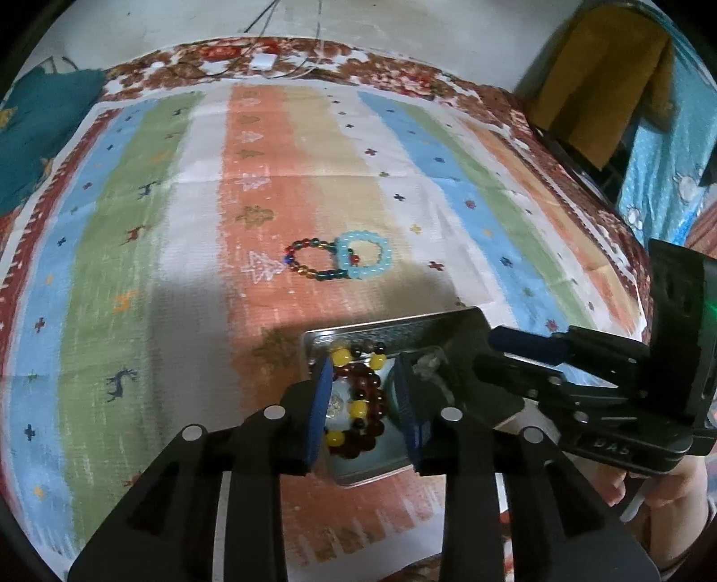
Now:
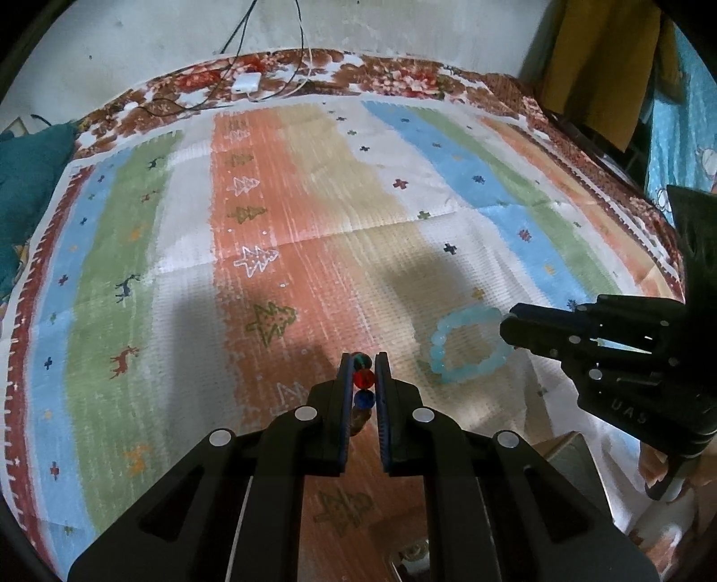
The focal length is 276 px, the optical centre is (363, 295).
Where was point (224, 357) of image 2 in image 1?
[216, 233]
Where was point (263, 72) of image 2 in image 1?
[278, 54]
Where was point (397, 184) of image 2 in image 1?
[368, 151]
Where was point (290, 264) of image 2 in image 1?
[275, 187]
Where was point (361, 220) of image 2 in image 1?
[334, 169]
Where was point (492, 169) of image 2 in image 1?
[455, 156]
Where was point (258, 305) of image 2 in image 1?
[248, 206]
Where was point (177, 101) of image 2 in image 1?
[200, 67]
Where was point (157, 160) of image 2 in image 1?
[181, 110]
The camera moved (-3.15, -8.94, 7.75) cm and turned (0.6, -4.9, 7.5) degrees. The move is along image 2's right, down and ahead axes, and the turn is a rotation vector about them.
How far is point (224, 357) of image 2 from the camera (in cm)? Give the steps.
In image 1: (216, 233)
Lens distortion: too large to triangulate
Depth ≈ 18.7 cm
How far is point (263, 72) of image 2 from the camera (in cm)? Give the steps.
In image 1: (278, 54)
Lens distortion: too large to triangulate
Depth ≈ 55.7 cm
